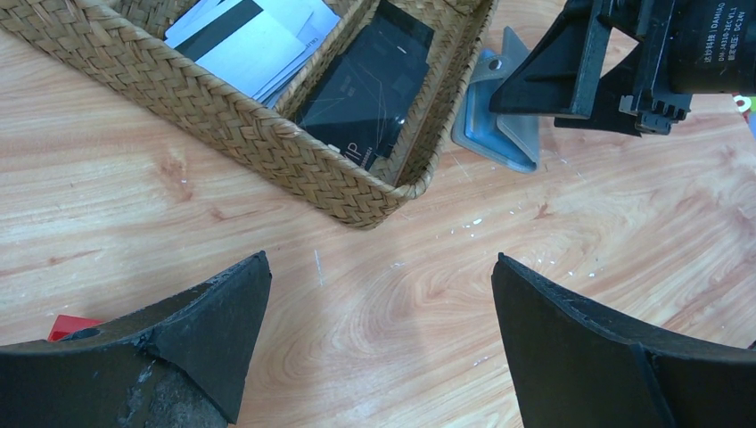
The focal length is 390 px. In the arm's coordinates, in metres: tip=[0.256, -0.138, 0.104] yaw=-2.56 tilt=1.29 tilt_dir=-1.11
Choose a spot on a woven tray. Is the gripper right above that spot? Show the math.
Woven tray: at (103, 36)
Going straight down, the gripper lands at: (320, 300)
Offset right in the picture ≈ -0.123 m
Offset up in the picture ≈ 0.101 m
Picture right, in the arm's axes = (cos(yaw), sin(yaw)) = (cos(-2.56), sin(-2.56)) = (-0.836, -0.549)
Picture up, in the arm's axes = (-sin(yaw), cos(yaw)) = (0.549, -0.836)
Move = offset right × picture right + offset up × picture up = -0.123 × (-0.836, -0.549) + 0.101 × (0.549, -0.836) = (0.158, -0.017) m
New position = tip + move = (0.256, -0.138) + (0.158, -0.017) = (0.414, -0.155) m
Distance to move = √(0.158² + (-0.017)²) = 0.159 m
Lined up (within 0.02 m)? 0.159 ≥ 0.02, so no
